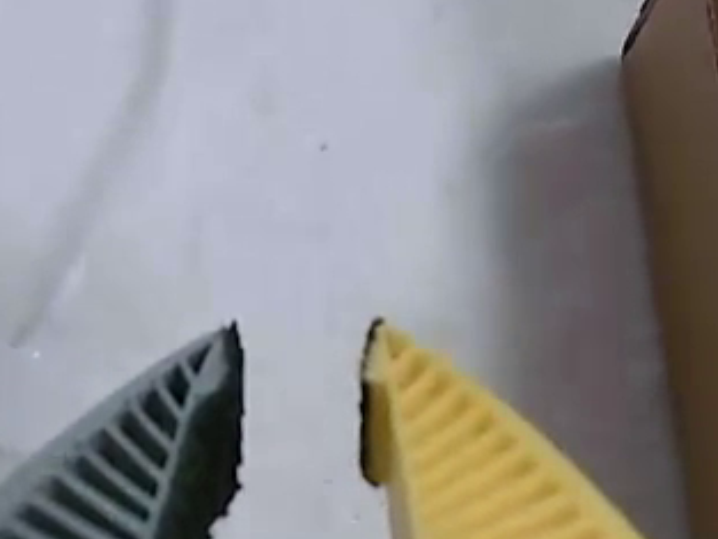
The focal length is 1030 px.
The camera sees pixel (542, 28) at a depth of 23.4 centimetres.
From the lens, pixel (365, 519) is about 19.8 centimetres away.
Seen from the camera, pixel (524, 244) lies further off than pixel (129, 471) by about 11.5 centimetres.
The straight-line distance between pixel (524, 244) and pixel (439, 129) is 3.1 centimetres.
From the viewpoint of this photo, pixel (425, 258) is 21.5 centimetres away.
